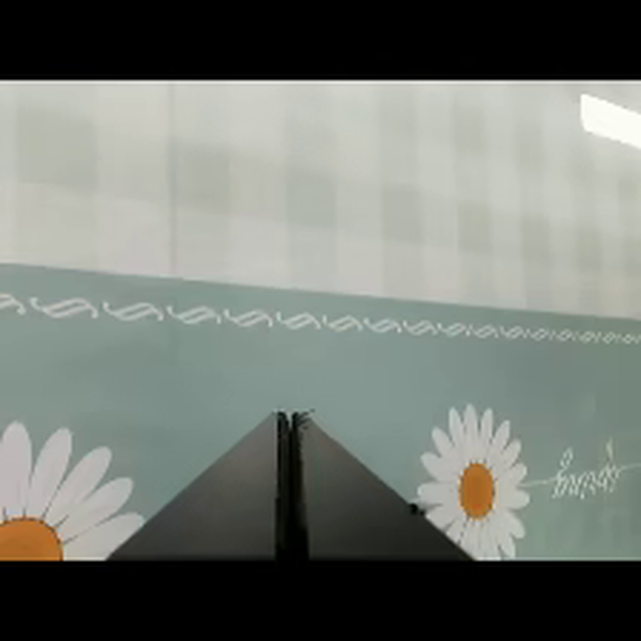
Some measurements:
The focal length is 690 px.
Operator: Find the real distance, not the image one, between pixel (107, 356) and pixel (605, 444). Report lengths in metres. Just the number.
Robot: 0.444
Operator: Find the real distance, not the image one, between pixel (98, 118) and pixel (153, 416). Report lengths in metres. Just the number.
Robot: 0.153
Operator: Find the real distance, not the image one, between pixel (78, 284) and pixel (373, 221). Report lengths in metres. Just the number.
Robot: 0.204
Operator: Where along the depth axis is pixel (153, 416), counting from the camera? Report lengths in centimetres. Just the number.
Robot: 34.6
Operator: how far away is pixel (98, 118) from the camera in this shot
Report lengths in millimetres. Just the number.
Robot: 346
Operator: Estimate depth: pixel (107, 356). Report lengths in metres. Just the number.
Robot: 0.336
